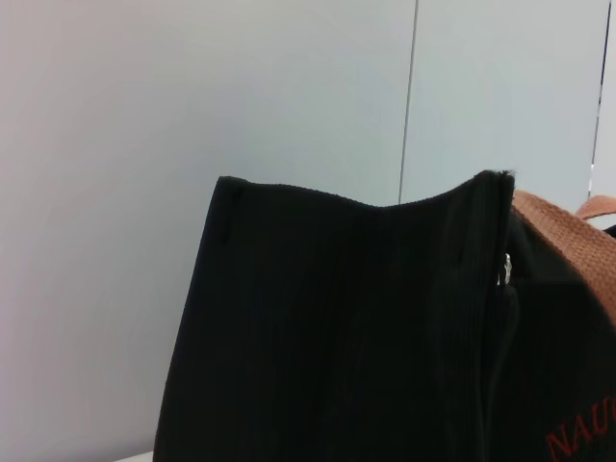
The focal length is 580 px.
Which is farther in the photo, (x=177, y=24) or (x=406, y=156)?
(x=406, y=156)

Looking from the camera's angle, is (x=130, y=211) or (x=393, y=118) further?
(x=393, y=118)

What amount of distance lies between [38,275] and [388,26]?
1.169 ft

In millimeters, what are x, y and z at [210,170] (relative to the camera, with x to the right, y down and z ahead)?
(-72, -50, 461)

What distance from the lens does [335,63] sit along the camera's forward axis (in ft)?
1.624

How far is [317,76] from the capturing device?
487 mm

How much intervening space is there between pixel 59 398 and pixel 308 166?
0.869ft

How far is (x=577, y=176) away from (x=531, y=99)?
167 mm

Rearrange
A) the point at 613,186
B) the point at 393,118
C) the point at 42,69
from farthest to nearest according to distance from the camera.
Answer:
the point at 613,186
the point at 393,118
the point at 42,69

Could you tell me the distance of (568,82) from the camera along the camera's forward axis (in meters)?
0.770

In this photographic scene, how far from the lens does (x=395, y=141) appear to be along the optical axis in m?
0.551

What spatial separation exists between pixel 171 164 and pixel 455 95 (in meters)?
0.315

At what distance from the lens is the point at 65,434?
0.448 m

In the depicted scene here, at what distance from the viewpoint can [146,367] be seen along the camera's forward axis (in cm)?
47.4

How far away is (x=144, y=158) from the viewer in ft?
1.423

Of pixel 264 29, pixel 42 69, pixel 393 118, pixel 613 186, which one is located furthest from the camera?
pixel 613 186

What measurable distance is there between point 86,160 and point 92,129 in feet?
0.072

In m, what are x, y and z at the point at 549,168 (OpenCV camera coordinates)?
(0.317, -0.083, 0.757)

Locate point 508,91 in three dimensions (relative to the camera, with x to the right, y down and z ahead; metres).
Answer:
(0.236, -0.162, 0.673)

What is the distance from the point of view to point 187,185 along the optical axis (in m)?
0.457

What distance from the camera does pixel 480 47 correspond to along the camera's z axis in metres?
0.627

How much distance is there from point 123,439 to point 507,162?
50.3 centimetres

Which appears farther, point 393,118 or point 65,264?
point 393,118
